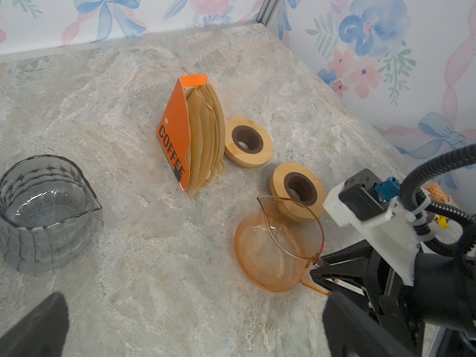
the orange card sleeve @ (174, 128) horizontal side vs hand:
left
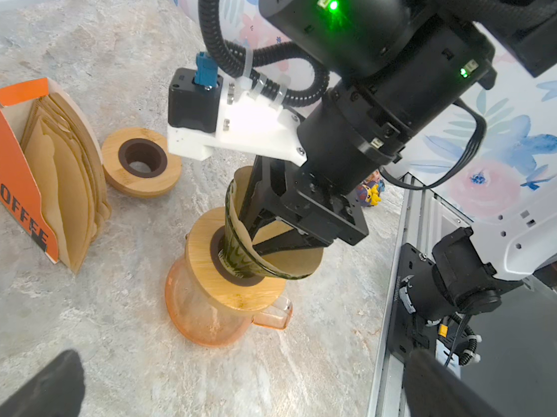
the brown paper filter @ (287, 256) horizontal side vs hand:
right
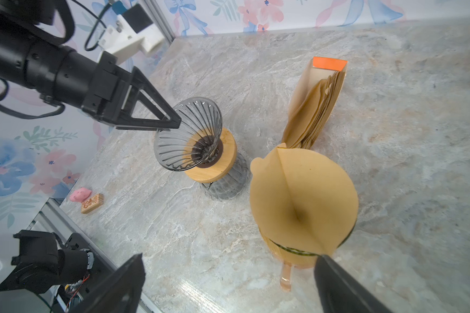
the filter @ (304, 195) horizontal side vs hand:
right
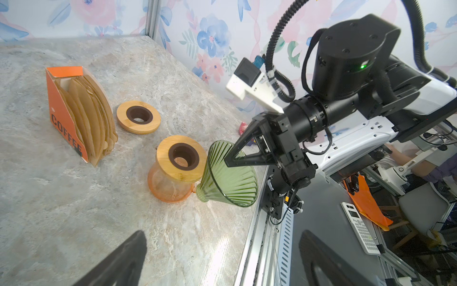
the wooden lid @ (181, 157) horizontal side vs hand:
left
